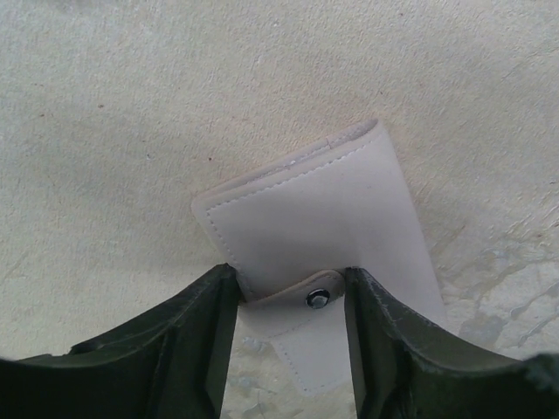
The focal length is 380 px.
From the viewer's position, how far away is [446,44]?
0.131 m

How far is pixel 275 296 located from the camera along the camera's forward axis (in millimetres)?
151

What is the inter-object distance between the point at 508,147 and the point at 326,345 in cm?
11.6

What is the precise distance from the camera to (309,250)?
0.147 meters

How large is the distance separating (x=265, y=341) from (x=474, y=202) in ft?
0.377

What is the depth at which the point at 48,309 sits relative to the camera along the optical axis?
16.5 centimetres

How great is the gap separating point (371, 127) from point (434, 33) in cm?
3.9

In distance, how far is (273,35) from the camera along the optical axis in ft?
0.420

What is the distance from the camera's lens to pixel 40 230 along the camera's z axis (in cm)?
15.1

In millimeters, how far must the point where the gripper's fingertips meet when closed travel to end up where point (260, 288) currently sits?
14

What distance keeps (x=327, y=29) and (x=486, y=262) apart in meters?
0.126

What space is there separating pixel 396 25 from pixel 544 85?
6.6 centimetres

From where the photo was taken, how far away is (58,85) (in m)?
0.131

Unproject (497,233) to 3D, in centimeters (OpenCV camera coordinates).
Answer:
(10.0, 1.1, 16.3)

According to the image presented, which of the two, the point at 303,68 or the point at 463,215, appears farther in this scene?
the point at 463,215

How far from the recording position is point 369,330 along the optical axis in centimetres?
9.3

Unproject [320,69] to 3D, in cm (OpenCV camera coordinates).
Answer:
(1.5, -5.0, 13.3)

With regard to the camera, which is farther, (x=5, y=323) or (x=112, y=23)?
(x=5, y=323)

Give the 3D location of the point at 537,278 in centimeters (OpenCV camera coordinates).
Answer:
(12.8, 3.4, 17.4)

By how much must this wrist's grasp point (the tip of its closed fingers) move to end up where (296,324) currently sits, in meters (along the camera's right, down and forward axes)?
(0.003, 0.023, 0.012)

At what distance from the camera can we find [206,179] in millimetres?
146

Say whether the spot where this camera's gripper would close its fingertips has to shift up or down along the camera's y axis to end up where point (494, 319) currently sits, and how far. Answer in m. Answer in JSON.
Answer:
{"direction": "down", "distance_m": 0.031}

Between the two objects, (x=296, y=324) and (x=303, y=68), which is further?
(x=296, y=324)

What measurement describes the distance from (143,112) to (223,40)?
0.037 metres

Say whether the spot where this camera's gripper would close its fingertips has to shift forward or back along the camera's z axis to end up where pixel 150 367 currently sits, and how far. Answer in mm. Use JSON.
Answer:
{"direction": "back", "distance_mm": 81}
